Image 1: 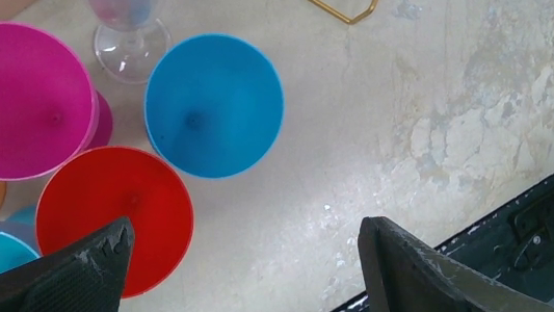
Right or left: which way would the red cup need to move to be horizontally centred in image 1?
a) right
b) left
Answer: a
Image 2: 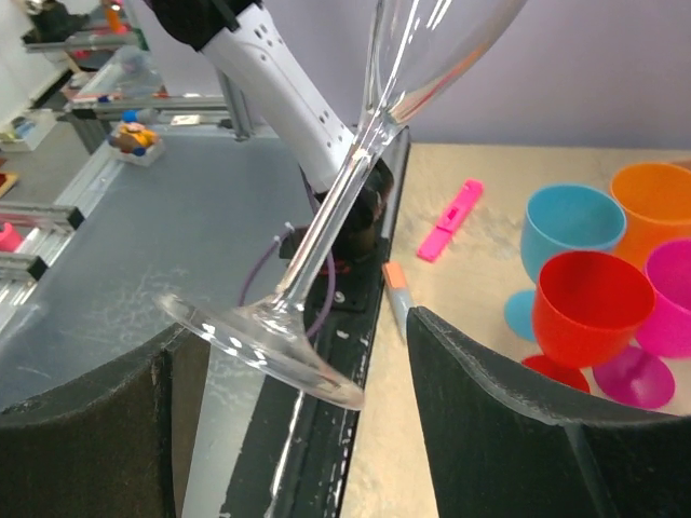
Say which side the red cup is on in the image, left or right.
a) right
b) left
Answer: a
